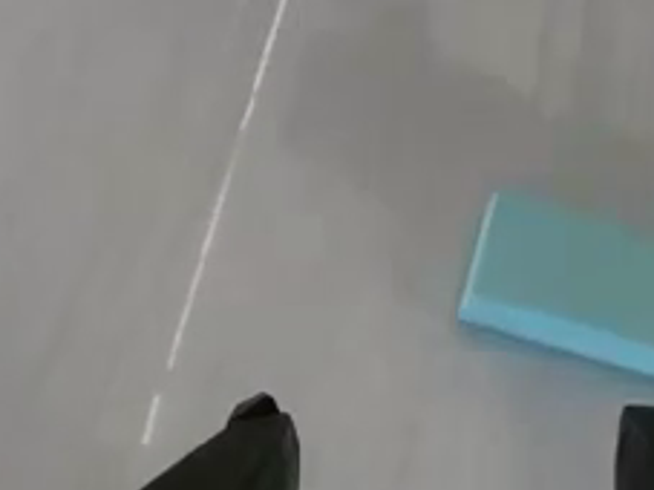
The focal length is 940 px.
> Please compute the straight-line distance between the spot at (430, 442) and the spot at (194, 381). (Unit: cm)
5.4 cm
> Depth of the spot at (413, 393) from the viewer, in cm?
21.0 cm
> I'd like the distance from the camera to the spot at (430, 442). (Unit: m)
0.205 m
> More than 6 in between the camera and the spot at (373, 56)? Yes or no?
Yes
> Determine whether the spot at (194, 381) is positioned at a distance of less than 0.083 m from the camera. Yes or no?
No
